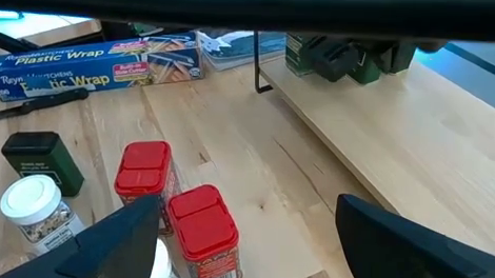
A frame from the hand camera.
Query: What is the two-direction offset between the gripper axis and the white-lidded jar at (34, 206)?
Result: The sideways and vertical offset from the gripper's axis to the white-lidded jar at (34, 206) is 15.8cm left and 8.2cm down.
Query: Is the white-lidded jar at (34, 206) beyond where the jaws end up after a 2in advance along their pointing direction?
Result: Yes.
